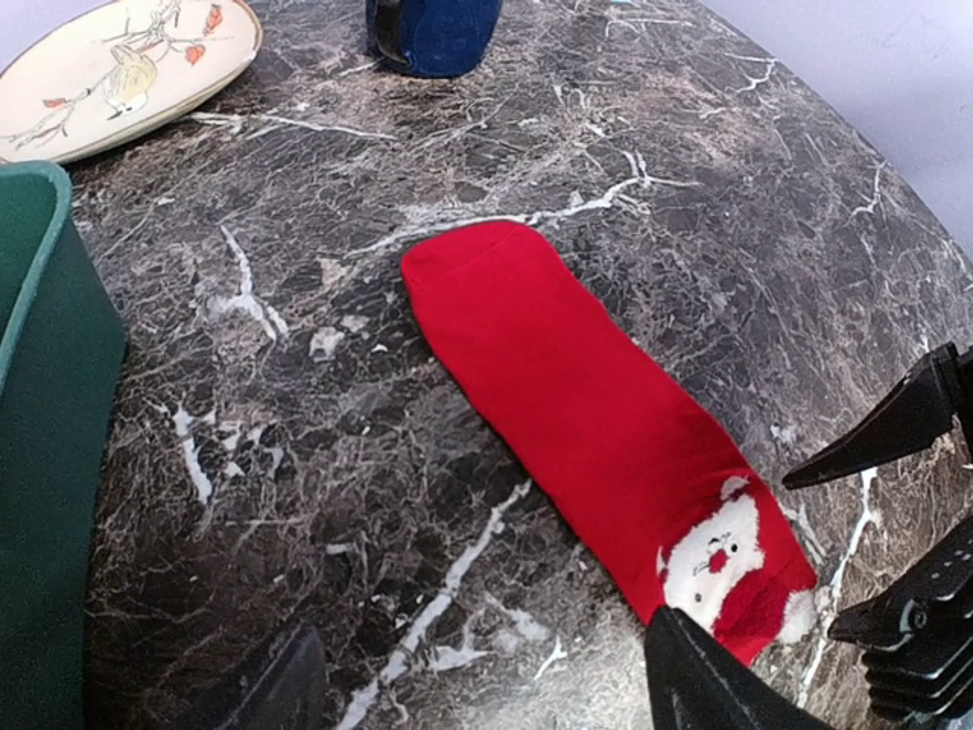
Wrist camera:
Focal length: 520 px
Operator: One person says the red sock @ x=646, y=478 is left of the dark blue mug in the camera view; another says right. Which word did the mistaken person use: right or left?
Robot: left
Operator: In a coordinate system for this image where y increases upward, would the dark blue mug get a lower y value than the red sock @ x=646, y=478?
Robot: no
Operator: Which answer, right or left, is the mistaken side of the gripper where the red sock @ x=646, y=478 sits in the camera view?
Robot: left
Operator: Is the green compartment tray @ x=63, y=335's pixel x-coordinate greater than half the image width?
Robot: no
